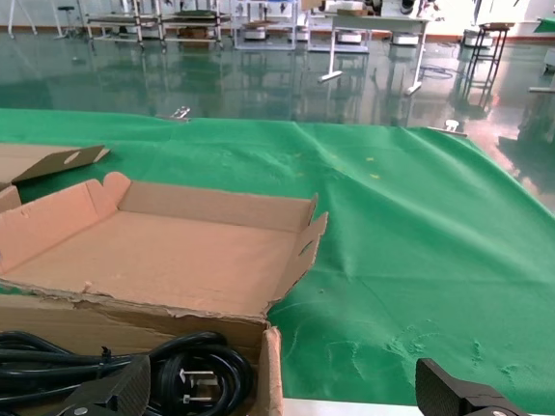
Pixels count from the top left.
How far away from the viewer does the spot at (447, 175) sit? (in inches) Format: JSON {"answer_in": 21.4}
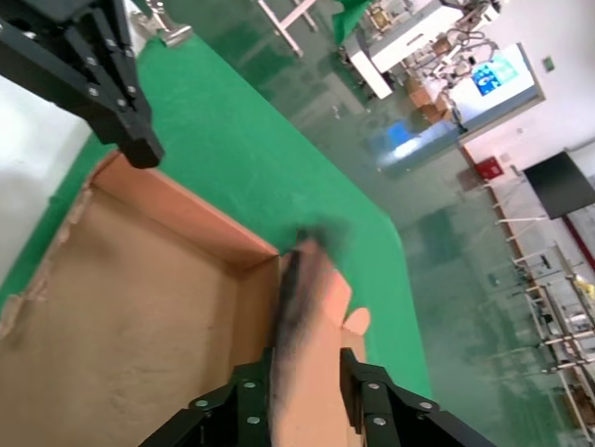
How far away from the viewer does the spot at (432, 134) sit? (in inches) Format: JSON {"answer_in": 245.7}
